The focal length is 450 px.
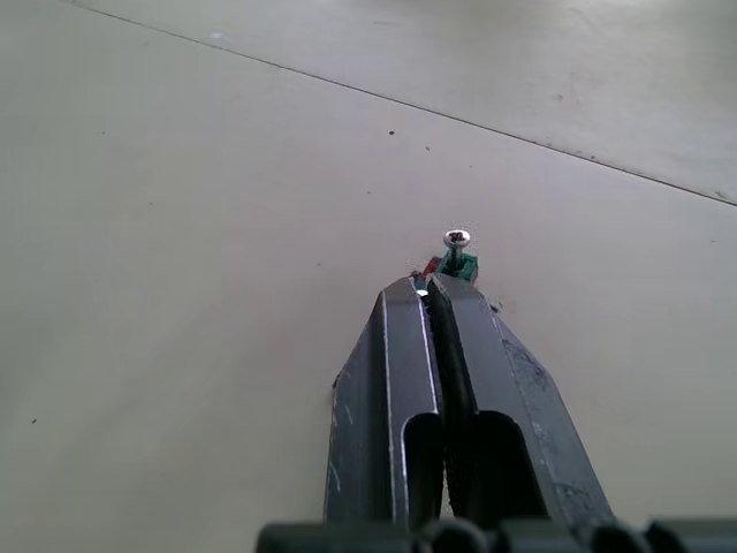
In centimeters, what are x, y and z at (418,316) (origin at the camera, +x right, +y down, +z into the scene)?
(0.9, 0.7, 7.8)

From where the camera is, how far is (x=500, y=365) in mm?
66

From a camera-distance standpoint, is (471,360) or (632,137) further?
(632,137)

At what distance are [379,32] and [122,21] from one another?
133mm

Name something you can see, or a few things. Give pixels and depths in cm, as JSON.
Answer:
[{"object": "screw", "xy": [457, 239], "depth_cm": 9.7}]

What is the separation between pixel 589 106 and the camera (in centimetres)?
17.0

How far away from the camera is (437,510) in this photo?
0.209 feet

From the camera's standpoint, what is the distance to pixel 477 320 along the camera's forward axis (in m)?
0.07

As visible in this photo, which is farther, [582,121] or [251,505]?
[582,121]

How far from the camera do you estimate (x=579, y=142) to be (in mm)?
155

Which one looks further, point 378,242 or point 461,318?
point 378,242

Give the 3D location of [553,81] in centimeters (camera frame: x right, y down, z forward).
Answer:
(7.5, -7.8, 18.1)

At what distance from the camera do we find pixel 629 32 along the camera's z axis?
209mm

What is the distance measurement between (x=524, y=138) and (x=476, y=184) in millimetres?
31

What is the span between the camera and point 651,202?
5.30 inches

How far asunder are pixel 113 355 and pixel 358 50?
6.33 inches

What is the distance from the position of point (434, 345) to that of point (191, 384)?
0.204 feet

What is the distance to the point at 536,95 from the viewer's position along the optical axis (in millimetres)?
174
